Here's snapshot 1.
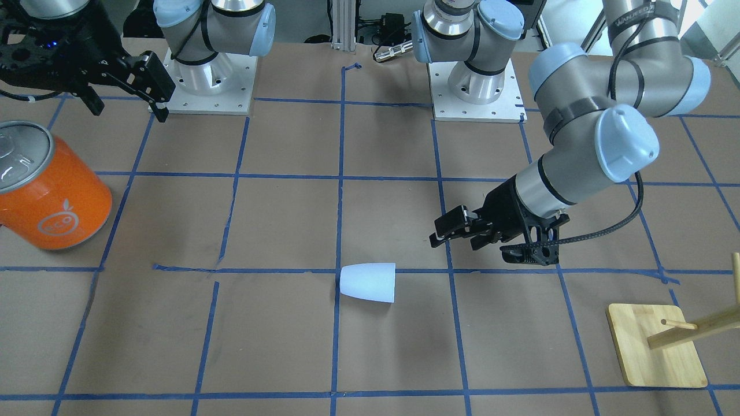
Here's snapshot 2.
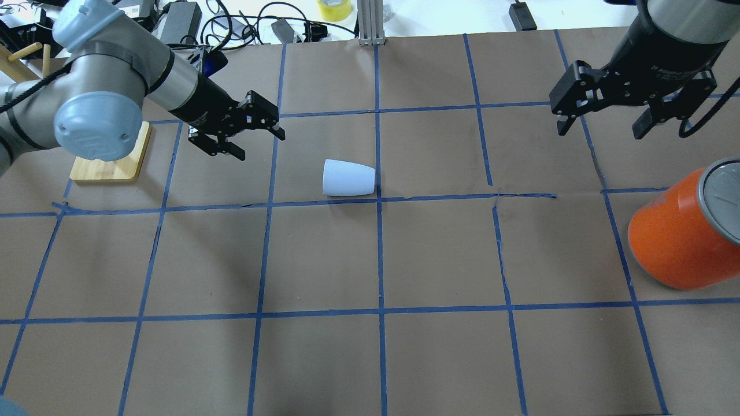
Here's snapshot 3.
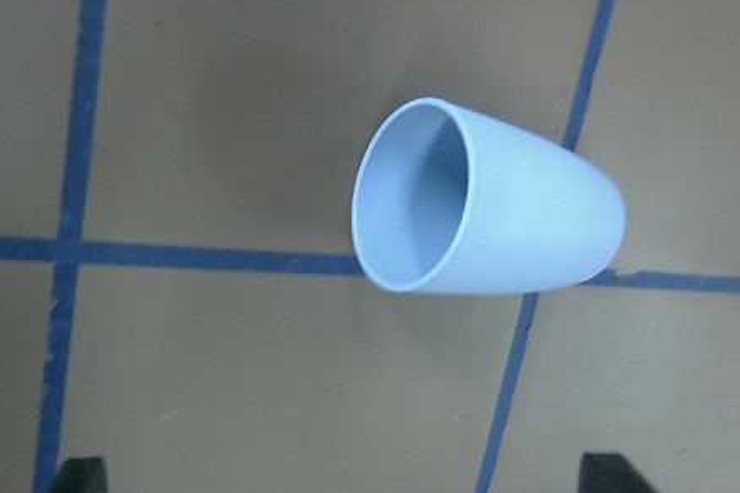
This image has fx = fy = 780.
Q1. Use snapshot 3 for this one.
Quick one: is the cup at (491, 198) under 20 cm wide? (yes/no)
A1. yes

